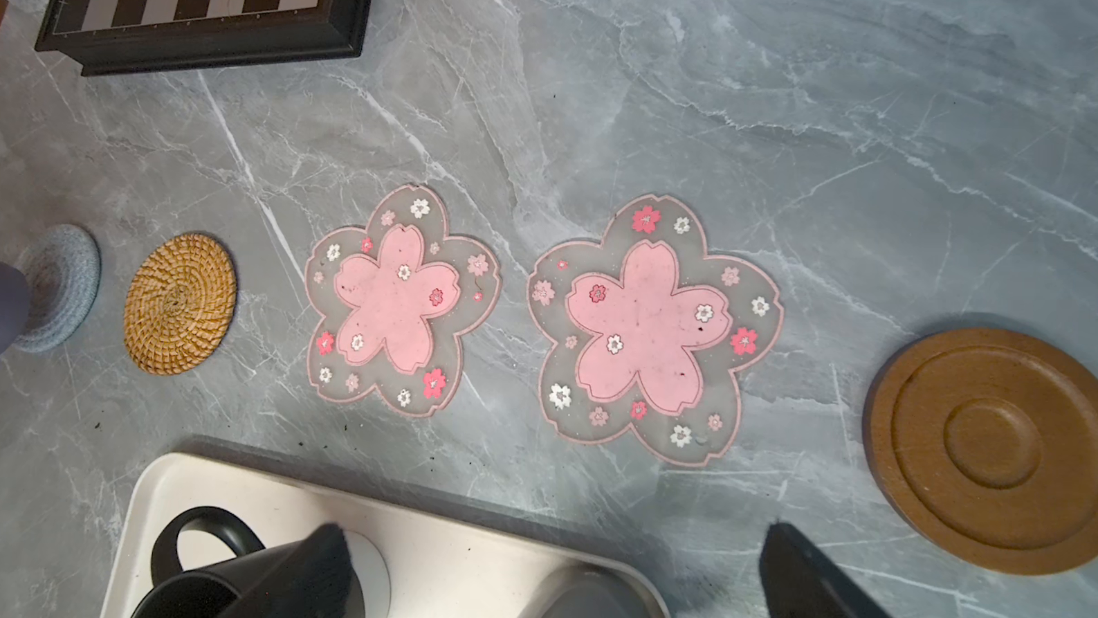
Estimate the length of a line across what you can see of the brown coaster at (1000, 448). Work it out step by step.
True size ≈ 10.7 cm
Edges: (950, 551), (1053, 346)
Size in pixels = √((1053 − 950)² + (551 − 346)²) = 229 px
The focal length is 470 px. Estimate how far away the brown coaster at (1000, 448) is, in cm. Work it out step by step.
Distance = focal length × true size / size in pixels = 470 × 10.7 / 229 = 22.0 cm
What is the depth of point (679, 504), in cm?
26.6
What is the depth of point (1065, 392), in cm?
22.8
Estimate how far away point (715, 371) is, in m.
0.28
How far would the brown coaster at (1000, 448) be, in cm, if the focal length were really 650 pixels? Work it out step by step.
Distance = focal length × true size / size in pixels = 650 × 10.7 / 229 = 30.4 cm
